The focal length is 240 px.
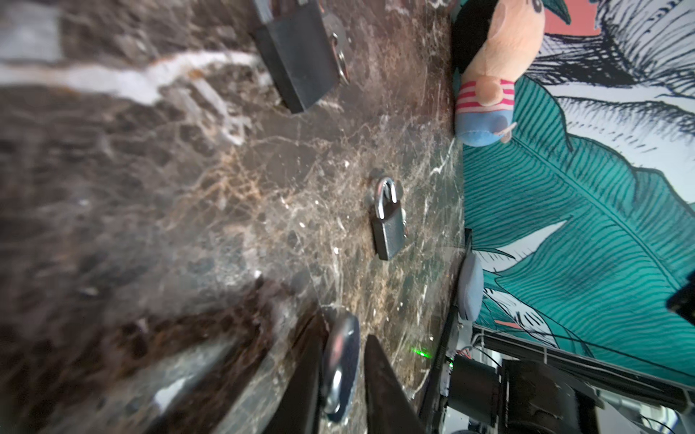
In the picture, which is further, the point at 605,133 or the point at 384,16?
the point at 605,133

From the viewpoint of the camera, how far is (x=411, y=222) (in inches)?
8.98

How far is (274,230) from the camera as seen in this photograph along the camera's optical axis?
96 millimetres

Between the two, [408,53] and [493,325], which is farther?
[493,325]

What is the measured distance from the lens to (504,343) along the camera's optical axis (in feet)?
2.027

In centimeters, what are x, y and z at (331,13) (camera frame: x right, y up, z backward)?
(-0.4, 8.4, -11.2)

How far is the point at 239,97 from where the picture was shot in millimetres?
81

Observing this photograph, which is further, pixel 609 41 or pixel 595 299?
pixel 595 299

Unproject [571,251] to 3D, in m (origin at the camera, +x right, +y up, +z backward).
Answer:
(0.443, -0.075, -0.466)

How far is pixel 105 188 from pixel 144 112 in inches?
0.77

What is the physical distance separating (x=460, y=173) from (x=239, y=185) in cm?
41.8

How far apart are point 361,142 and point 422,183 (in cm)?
12.7

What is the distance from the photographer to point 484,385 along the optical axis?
0.974ft

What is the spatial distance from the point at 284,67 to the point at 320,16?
31 mm

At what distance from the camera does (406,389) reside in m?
0.242

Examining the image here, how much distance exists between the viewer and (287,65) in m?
0.084

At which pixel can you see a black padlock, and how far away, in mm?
[387, 223], 159 mm

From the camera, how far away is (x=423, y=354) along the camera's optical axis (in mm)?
285
